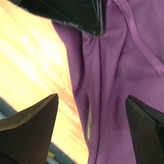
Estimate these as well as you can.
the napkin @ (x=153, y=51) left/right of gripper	right
